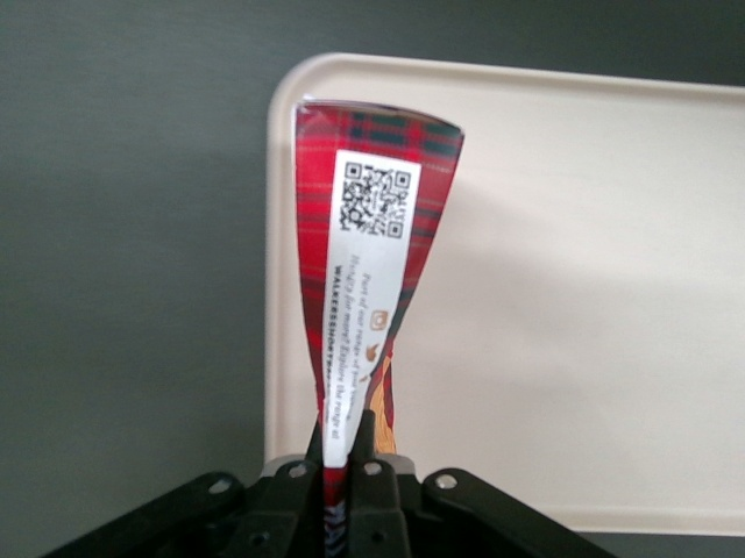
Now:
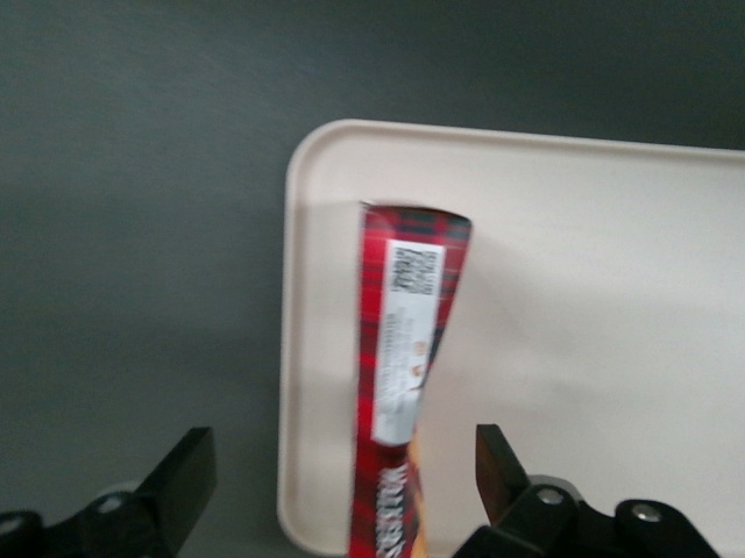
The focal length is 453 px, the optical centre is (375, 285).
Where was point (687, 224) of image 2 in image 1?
[699, 171]
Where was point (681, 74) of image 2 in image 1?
out of view
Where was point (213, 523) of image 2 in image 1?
hidden
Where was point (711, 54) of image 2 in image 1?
out of view
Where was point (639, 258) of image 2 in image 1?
[648, 207]
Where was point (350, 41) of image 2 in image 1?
out of view
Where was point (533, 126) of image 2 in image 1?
[538, 62]
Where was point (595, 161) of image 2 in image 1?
[603, 101]
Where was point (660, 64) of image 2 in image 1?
out of view
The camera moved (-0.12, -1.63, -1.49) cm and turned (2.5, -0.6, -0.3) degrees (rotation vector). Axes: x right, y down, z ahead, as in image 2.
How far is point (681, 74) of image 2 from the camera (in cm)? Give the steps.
Match in image 1: out of view, so can't triangulate
Estimated depth ~ 25.2 cm
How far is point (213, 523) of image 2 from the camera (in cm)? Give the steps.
Match in image 1: hidden, so can't triangulate
Estimated depth ~ 29.0 cm
